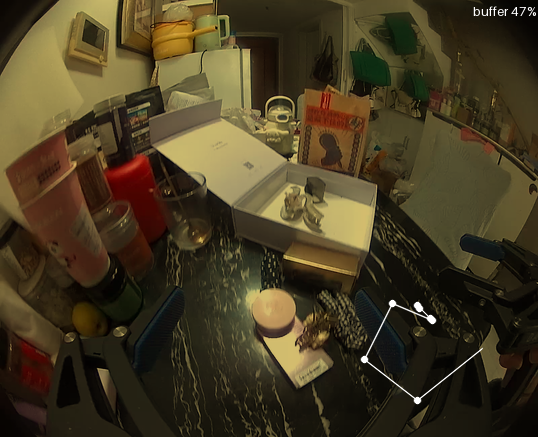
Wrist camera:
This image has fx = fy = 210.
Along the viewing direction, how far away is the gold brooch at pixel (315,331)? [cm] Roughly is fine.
Close to 20 centimetres.
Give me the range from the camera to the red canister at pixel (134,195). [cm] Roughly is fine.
Roughly 28 centimetres.
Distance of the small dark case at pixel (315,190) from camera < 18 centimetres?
No
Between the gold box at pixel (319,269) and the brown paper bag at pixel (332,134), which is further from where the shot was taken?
I think the brown paper bag.
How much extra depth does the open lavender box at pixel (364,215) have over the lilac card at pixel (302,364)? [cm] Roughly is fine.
22 centimetres behind.
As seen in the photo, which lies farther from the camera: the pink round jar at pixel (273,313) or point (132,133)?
Probably point (132,133).
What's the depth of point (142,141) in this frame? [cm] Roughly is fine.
Maybe 34 centimetres.
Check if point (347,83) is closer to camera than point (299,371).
No
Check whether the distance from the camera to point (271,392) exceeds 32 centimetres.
No
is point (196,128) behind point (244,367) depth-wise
Yes
